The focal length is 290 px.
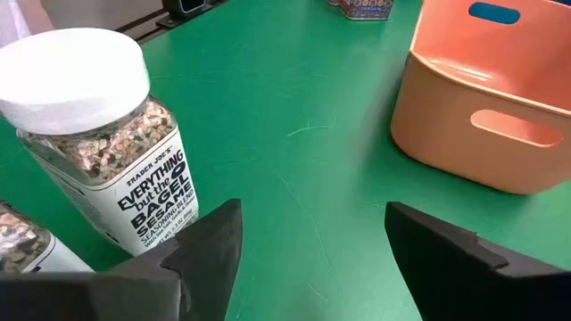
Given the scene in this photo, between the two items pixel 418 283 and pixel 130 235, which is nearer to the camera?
pixel 418 283

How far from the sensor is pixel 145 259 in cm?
6.2

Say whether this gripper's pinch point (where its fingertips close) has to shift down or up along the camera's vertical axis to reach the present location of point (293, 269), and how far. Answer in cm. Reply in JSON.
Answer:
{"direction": "down", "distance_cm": 4.3}

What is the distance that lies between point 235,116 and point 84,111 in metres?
0.165

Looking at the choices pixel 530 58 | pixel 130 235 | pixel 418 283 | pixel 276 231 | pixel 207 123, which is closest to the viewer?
pixel 418 283

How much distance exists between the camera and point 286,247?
17.3 cm

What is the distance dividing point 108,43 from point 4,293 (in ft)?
0.309

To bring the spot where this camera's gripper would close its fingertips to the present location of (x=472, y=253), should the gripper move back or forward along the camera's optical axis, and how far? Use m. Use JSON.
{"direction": "back", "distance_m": 0.045}

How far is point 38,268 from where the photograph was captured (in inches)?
3.36

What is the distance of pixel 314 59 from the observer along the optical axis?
0.324 metres

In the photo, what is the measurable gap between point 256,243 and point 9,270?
0.112 metres

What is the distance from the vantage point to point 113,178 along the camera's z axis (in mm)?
102

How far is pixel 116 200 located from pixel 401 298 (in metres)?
0.149

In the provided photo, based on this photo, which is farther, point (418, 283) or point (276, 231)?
point (276, 231)

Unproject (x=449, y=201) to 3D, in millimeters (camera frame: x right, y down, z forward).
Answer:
(115, 28, 207)

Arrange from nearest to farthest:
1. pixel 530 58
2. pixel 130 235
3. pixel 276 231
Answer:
pixel 130 235 < pixel 276 231 < pixel 530 58

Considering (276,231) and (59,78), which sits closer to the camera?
(59,78)

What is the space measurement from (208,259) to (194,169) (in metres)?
0.143

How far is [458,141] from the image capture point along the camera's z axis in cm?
19.1

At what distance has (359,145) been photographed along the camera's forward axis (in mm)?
237

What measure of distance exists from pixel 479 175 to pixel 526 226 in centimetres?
4.6

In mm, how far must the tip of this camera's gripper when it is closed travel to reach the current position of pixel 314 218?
81

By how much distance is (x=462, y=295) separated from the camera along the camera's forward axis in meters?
0.066

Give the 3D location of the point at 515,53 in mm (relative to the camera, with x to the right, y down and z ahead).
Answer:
(239, -116, 305)

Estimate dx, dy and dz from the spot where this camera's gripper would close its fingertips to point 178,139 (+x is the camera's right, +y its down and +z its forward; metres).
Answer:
(-0.060, -0.028, 0.019)

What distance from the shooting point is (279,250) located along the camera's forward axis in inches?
6.75

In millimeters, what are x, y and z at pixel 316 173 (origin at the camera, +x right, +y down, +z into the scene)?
(20, 8, 213)
